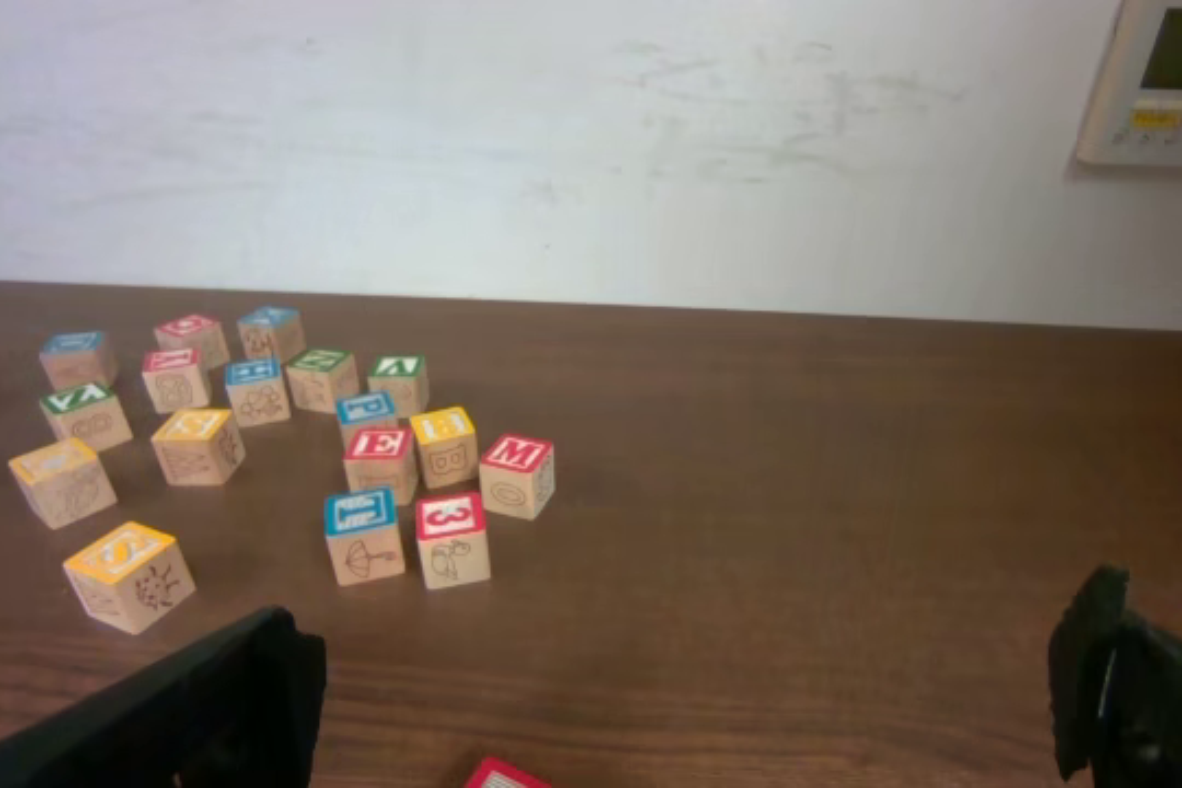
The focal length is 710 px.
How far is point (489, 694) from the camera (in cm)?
28.3
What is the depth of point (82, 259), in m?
0.625
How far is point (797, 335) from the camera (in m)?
0.596
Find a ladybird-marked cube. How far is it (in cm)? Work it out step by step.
Location: (128, 572)
Edge pixels: (105, 535), (158, 618)
Apparent span = √((158 − 105)² + (618 − 535)²) = 98 px
True span ≈ 4.3 cm
Depth = focal length × true span / apparent span = 710 × 4.3 / 98 = 31.2 cm
